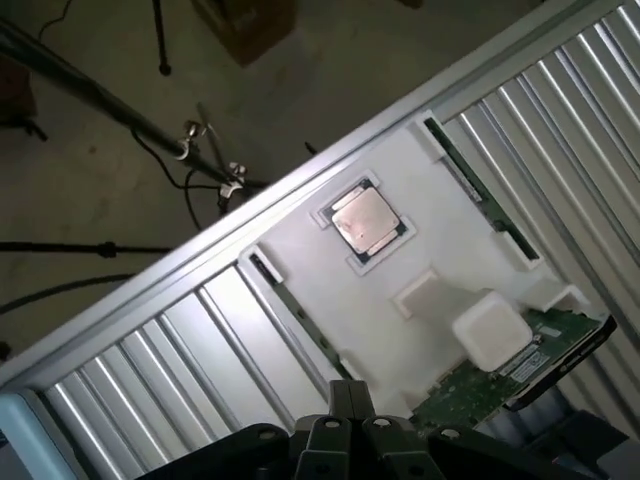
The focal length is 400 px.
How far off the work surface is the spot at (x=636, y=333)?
approximately 0.0 cm
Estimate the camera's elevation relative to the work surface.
approximately 32.7 cm
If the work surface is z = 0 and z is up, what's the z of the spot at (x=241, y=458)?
approximately 23.5 cm
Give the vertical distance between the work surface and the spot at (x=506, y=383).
approximately 7.3 cm
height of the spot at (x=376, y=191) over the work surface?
approximately 2.2 cm
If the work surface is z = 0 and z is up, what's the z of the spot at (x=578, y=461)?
approximately 3.5 cm
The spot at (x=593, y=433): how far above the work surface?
approximately 3.8 cm
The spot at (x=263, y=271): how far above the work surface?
approximately 3.1 cm
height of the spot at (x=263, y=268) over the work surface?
approximately 3.0 cm
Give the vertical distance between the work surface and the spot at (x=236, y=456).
approximately 23.6 cm
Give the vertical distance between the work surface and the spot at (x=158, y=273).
approximately 0.0 cm
